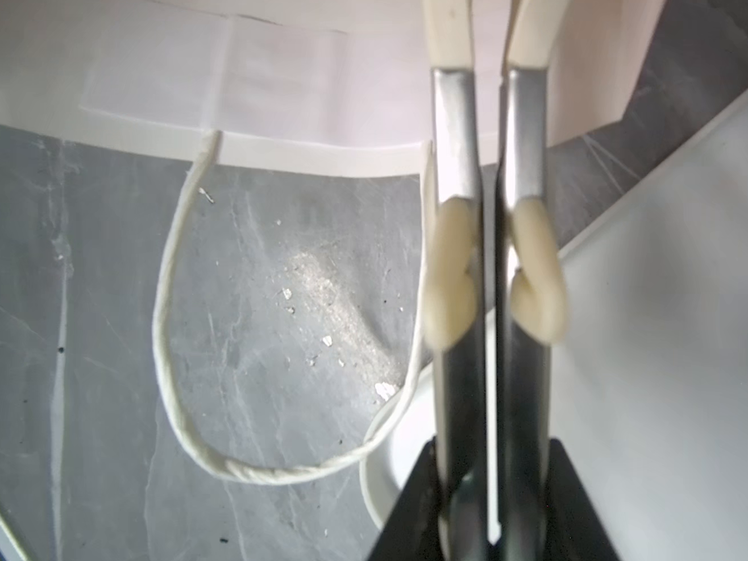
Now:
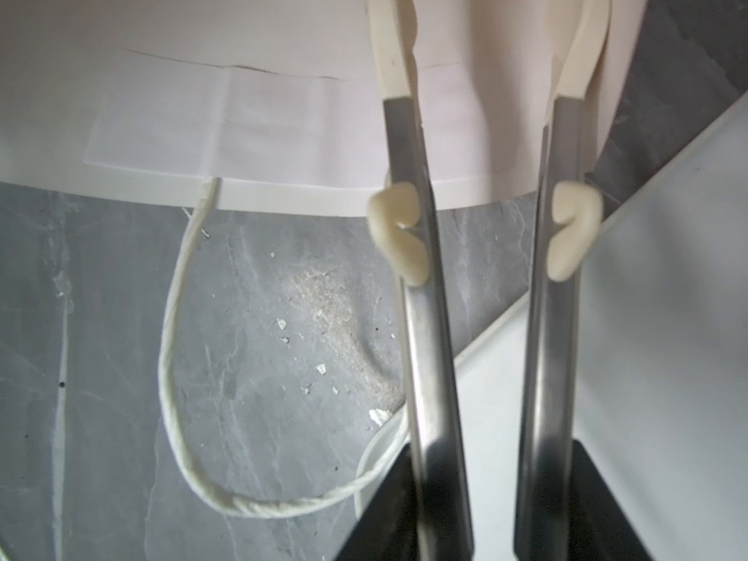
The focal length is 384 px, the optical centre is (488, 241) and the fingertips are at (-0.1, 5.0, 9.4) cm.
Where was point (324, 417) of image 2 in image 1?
[329, 390]
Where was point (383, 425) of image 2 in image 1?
[390, 400]
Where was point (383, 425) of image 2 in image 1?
[389, 399]
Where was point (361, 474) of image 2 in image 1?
[362, 445]
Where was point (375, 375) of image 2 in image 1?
[383, 349]
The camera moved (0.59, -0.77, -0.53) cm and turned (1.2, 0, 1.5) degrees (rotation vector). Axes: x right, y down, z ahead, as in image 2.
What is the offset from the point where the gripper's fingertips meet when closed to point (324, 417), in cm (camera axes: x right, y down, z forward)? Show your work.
Match in image 1: (329, 390)
Lens distortion: small, but non-square pixels can throw off triangulation
Depth ≈ 17.8 cm
Right of the camera ≈ -7.7 cm
Down from the camera ≈ 7.7 cm
From the fingertips = (right, down, depth) - fingertips = (-7.7, 7.7, 17.8) - (-0.1, 5.0, 9.4) = (-7.6, 2.7, 8.4) cm
If I closed now, would that point be between the fingertips? no
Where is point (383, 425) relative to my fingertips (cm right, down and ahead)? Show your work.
Match in image 1: (390, 400)
Lens distortion: small, but non-square pixels can throw off triangulation
Depth ≈ 16.3 cm
Right of the camera ≈ -4.5 cm
Down from the camera ≈ 7.3 cm
From the fingertips = (right, down, depth) - fingertips = (-4.5, 7.3, 16.3) - (-0.1, 5.0, 9.4) = (-4.4, 2.3, 6.9) cm
If I closed now, would that point be between the fingertips? no
